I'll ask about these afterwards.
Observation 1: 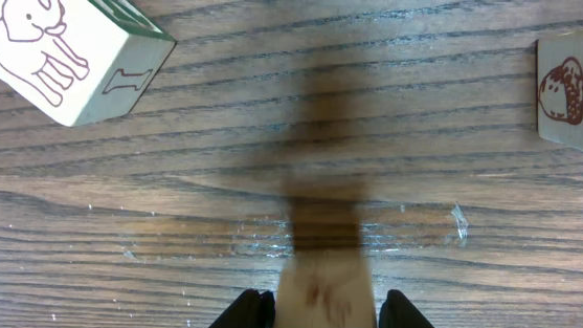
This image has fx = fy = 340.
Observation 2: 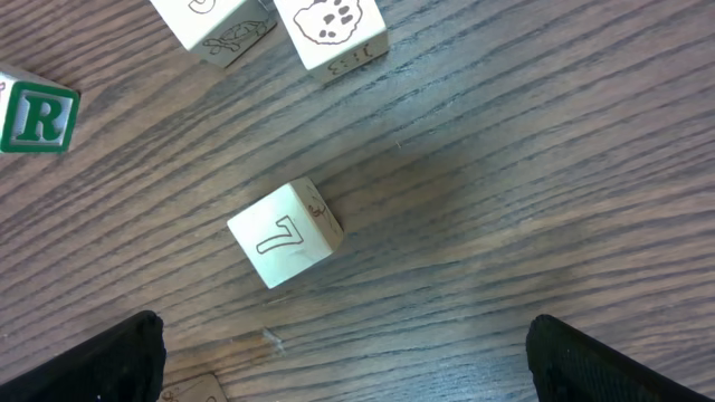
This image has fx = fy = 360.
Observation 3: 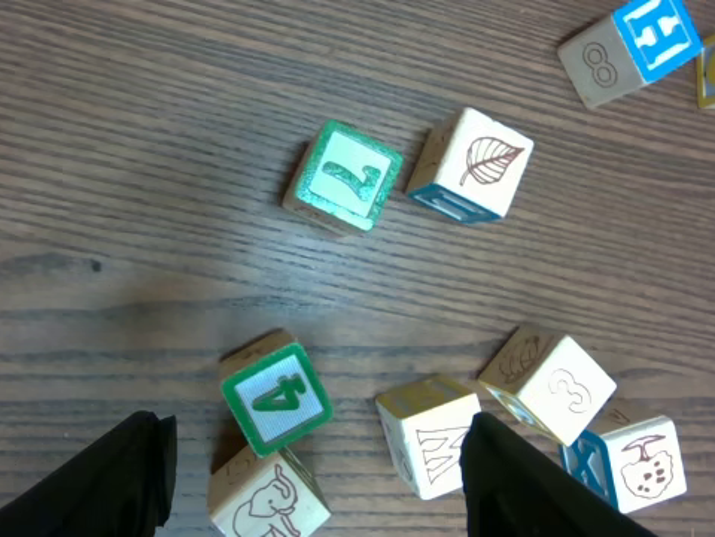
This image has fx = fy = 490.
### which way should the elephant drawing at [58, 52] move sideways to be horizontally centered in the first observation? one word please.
right

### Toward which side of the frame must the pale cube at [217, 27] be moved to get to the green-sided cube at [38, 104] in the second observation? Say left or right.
left

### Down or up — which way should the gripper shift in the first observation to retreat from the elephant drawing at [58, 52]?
down

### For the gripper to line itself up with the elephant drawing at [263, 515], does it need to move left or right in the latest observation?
left

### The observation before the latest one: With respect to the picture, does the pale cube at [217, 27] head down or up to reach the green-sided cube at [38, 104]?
down

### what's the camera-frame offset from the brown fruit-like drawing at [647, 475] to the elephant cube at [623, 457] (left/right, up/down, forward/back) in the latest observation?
1.1 cm to the left, 0.8 cm up and 0.2 cm back

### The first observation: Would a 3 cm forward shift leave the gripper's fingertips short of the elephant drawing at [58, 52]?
no

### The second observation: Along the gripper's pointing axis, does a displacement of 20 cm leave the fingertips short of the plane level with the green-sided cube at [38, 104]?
no

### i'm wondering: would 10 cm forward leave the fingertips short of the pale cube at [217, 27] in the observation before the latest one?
no

